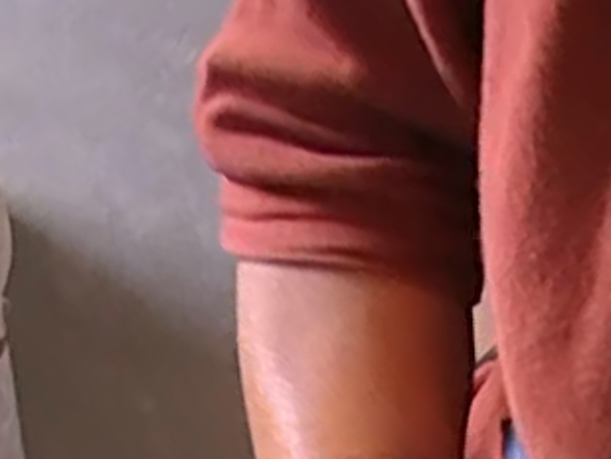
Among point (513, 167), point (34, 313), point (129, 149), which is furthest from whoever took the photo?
point (129, 149)

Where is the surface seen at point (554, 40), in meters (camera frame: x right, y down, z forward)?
(0.046, -0.035, 0.231)

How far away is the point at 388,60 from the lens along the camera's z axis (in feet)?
1.05

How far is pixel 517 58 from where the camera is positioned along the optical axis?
24.0cm

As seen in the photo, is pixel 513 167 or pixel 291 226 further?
pixel 291 226

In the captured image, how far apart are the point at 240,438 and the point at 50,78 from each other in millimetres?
488

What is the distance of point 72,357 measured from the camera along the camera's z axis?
1.07 m

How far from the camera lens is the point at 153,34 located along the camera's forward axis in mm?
1371

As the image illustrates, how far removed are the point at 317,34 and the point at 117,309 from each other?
820 millimetres

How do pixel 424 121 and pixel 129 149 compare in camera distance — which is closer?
pixel 424 121

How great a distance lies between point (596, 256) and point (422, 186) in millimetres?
100

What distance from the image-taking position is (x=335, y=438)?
0.32 m

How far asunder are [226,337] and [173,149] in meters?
0.25

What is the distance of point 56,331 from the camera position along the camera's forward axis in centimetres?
108.3

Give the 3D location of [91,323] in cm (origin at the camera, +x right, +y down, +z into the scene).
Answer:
(-19.7, 8.7, 109.7)

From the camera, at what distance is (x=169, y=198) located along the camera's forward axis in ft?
4.03

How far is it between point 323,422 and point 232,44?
0.11 metres

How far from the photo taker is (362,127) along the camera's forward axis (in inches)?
13.19

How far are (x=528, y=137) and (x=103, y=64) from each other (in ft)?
3.73

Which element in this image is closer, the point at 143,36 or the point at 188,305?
the point at 188,305

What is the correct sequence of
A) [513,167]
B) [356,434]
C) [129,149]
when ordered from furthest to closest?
[129,149] > [356,434] > [513,167]

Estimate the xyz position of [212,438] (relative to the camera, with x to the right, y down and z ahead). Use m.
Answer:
(-0.081, 0.182, 1.041)

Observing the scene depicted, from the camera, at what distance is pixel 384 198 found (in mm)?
335
